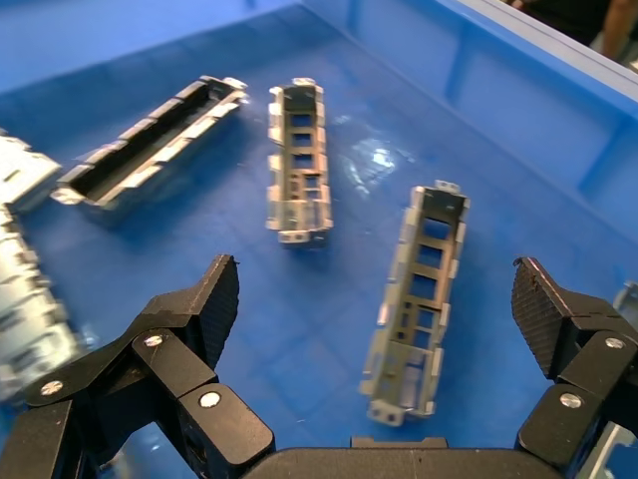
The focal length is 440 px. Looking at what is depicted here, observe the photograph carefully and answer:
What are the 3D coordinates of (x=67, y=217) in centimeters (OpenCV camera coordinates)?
(-14.6, -1.3, 26.4)

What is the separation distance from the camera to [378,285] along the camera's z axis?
24.7cm

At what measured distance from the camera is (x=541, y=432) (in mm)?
69

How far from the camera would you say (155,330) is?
10.7 centimetres

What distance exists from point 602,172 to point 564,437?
24.3 centimetres

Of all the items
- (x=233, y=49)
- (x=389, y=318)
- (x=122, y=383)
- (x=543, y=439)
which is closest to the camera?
(x=543, y=439)

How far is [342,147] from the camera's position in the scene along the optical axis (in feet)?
1.030

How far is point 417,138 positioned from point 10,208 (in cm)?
25.9

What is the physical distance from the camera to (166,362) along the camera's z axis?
9.4 cm

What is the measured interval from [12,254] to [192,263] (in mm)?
87

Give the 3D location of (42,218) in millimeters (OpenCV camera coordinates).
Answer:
(-159, -12, 263)

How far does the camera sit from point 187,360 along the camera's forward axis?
9.5 cm

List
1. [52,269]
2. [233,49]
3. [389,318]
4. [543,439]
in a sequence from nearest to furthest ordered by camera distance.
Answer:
[543,439] → [389,318] → [52,269] → [233,49]

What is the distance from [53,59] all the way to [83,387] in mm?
323

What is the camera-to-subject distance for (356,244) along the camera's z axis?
264 millimetres

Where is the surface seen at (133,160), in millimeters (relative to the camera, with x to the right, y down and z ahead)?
(-115, -49, 279)

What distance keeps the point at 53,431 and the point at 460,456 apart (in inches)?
2.73

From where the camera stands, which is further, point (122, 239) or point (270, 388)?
point (122, 239)

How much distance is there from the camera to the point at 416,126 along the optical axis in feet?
1.070

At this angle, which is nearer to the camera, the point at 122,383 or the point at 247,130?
the point at 122,383

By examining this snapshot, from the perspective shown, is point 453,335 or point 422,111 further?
point 422,111

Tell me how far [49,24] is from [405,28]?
254 millimetres

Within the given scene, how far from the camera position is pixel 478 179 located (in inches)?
11.59
